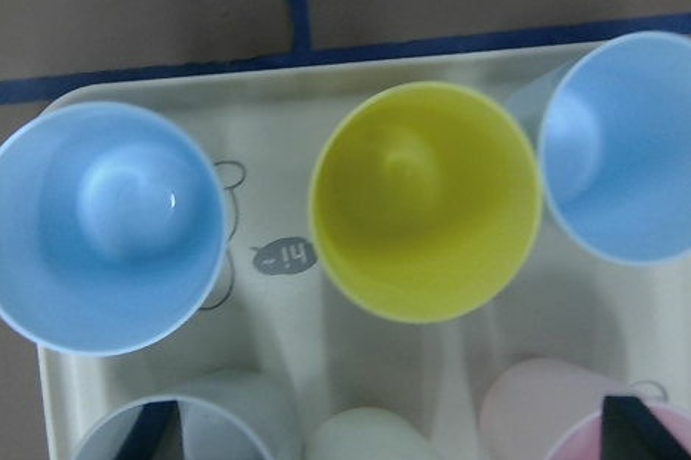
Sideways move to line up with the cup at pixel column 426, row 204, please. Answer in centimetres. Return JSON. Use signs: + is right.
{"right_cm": 2.5}

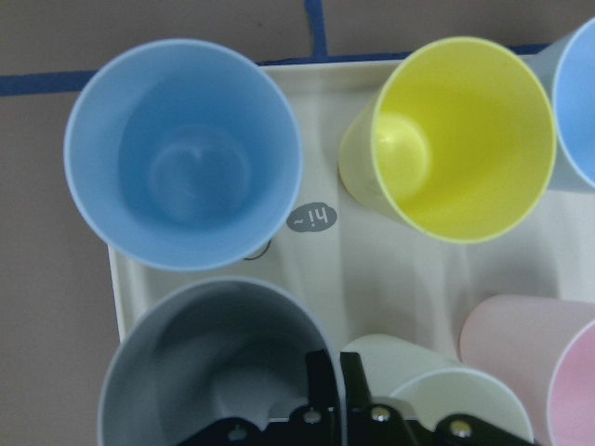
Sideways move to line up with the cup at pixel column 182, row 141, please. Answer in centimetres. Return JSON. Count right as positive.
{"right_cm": -7.2}

